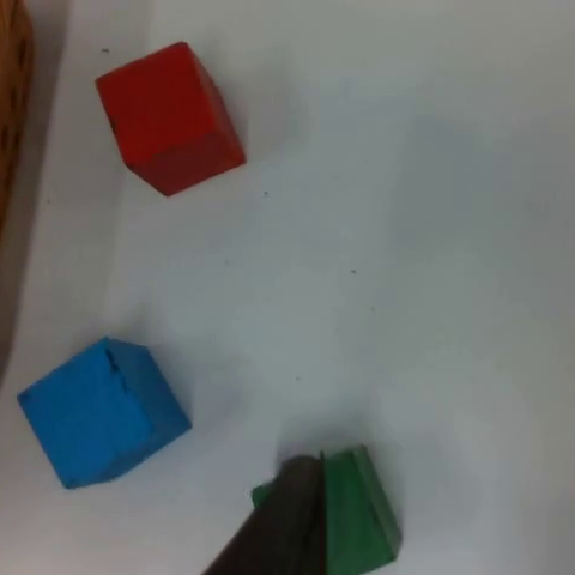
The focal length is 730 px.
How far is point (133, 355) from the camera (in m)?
0.355
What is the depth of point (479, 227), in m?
0.366
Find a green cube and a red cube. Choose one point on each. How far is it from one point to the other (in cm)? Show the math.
Green cube: pixel (355, 512), depth ~ 30.4 cm
Red cube: pixel (169, 115), depth ~ 34.4 cm
Difference across the image ~ 19.6 cm
Depth difference = 34.4 - 30.4 = 4.0 cm
Straight-line distance = sqrt(difference across the image**2 + depth difference**2) = sqrt(19.6**2 + 4.0**2) = 20.0 cm
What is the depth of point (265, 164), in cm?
38.7
